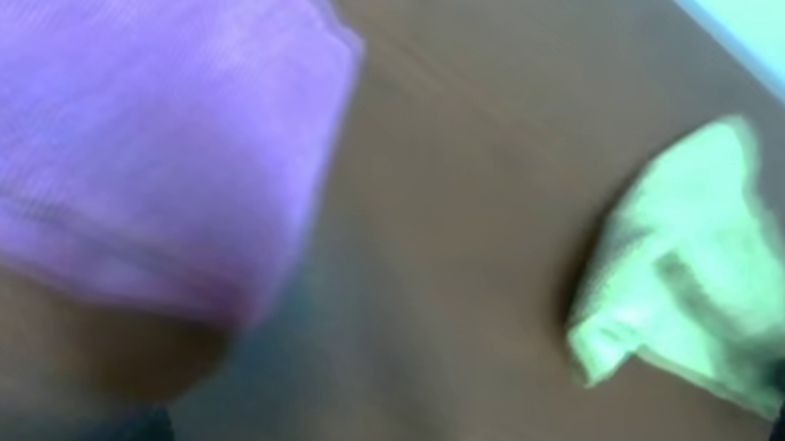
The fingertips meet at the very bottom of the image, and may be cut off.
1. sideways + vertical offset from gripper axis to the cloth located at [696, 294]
right by 13.9 centimeters, then down by 14.2 centimeters
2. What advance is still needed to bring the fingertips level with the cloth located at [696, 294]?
about 24.5 centimeters
